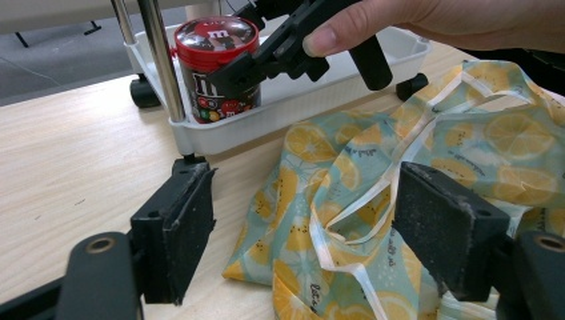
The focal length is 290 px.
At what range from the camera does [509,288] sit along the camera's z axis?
0.063 meters

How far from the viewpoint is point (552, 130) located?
249 mm

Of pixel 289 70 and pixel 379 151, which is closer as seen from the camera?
pixel 289 70

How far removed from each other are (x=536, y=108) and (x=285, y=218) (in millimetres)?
245

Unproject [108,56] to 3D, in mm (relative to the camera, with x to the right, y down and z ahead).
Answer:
(-1033, -614, 1705)

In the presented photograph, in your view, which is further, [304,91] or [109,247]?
[304,91]

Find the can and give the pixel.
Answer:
(217,66)

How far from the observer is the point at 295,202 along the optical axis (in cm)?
19.3

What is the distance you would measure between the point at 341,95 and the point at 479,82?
0.417 feet

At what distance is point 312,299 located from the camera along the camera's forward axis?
0.536 feet

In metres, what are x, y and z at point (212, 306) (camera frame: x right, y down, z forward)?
(-0.050, 0.105, 0.208)

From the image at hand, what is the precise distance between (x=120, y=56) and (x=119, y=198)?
1782 mm

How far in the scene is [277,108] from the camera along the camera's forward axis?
0.862 feet

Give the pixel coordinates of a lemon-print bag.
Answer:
(347, 174)

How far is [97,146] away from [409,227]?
0.330 metres

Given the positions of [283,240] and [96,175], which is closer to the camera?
[283,240]

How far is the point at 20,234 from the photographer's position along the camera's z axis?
239 millimetres

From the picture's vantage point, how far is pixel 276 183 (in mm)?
254

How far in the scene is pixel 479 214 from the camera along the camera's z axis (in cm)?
6.8
